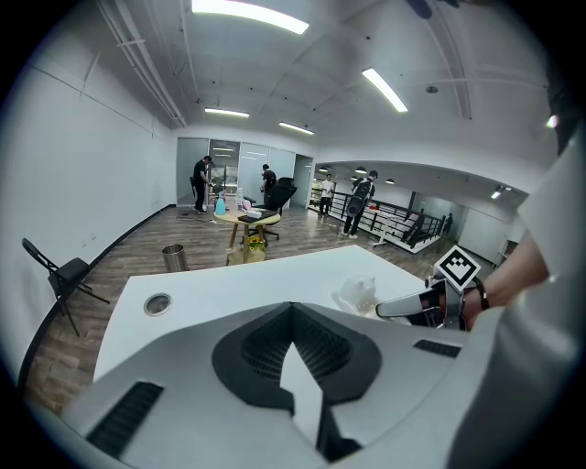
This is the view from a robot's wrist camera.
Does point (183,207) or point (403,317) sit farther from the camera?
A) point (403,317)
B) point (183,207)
B
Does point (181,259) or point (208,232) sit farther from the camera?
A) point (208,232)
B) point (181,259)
A
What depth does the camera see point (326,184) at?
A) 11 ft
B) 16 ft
B
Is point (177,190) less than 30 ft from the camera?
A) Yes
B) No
A
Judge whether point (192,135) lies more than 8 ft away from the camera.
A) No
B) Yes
B
